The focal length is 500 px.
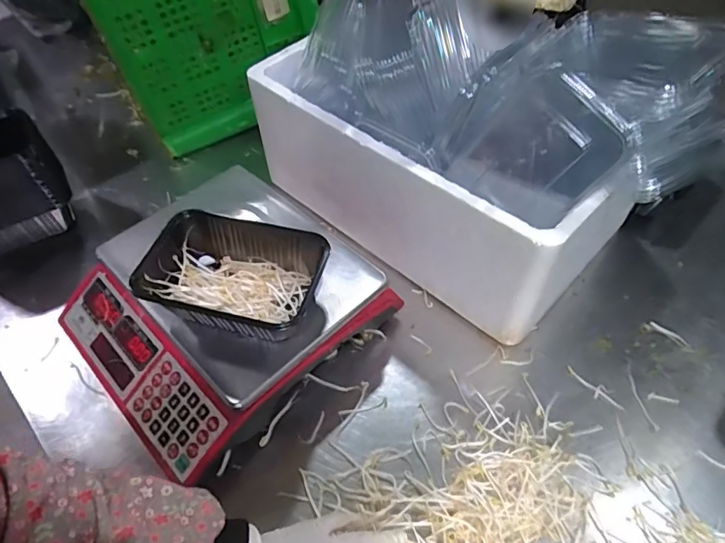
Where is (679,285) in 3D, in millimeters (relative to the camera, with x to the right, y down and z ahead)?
(434, 20, 683)

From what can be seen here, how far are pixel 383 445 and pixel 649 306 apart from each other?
403mm

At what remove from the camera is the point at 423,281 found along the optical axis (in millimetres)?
690

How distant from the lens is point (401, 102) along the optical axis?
584 mm

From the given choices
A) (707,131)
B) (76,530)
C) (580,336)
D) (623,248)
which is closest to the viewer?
(76,530)

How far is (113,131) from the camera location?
1.047 meters

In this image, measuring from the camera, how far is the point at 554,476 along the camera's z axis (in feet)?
1.725

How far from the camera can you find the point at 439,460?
0.547 metres

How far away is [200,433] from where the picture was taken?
0.508 metres

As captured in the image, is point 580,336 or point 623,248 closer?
point 580,336

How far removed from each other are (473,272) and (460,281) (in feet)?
0.112

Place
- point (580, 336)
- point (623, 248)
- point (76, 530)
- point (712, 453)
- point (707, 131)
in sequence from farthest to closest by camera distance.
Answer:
point (623, 248) → point (580, 336) → point (712, 453) → point (707, 131) → point (76, 530)

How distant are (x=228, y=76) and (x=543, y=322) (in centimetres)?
63.0

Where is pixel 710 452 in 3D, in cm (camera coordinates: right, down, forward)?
(37.9, 19.7, 54.2)

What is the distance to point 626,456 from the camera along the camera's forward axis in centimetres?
54.3

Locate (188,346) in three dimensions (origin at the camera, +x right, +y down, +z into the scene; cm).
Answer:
(-18.5, 7.9, 52.8)

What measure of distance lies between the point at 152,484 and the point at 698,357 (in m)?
0.625

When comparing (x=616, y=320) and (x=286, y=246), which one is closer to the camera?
(x=286, y=246)

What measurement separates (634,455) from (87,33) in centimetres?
129.8

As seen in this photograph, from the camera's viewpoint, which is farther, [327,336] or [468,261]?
[468,261]

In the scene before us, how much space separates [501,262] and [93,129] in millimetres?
911

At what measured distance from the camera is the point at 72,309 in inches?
24.28

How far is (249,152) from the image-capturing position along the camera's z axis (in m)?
0.881
